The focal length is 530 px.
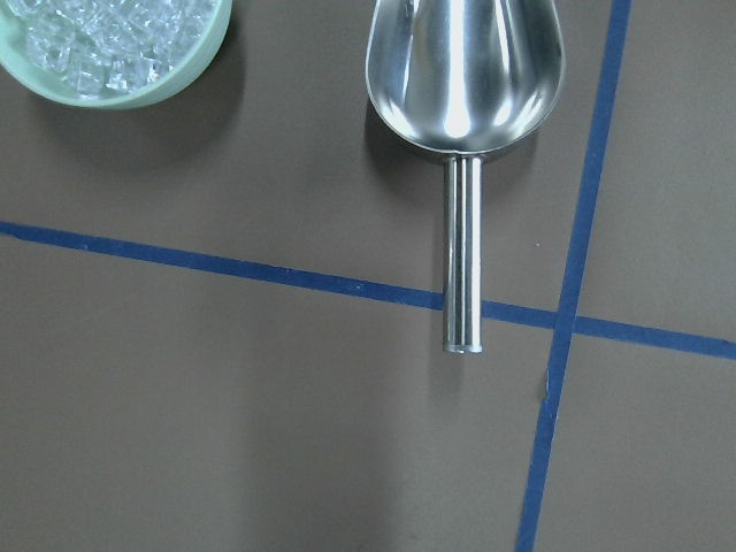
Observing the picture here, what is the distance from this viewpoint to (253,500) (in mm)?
318

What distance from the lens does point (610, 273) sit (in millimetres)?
295

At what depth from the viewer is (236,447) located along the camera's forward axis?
318 mm

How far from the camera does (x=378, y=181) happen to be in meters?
0.306

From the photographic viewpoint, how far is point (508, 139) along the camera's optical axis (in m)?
0.258

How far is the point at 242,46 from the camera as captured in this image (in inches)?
12.28

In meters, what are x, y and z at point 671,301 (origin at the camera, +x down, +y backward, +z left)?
(0.015, -0.292, -0.166)

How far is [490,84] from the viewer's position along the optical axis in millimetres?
271

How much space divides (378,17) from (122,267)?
0.677 ft

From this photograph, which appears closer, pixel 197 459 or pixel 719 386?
pixel 719 386

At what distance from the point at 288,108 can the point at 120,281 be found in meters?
0.145

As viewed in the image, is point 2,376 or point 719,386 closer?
point 719,386

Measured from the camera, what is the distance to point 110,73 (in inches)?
11.06

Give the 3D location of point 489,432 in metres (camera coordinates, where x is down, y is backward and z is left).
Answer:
(0.091, -0.303, -0.068)

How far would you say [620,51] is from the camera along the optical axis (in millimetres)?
292

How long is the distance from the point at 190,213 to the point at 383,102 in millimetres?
135

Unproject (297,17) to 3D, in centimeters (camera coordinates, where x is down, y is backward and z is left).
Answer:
(-14.9, -30.9, 4.2)

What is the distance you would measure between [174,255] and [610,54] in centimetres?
27.4

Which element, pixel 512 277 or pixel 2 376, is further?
pixel 2 376

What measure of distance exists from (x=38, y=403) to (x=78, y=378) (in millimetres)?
31

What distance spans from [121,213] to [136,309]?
5.9 centimetres
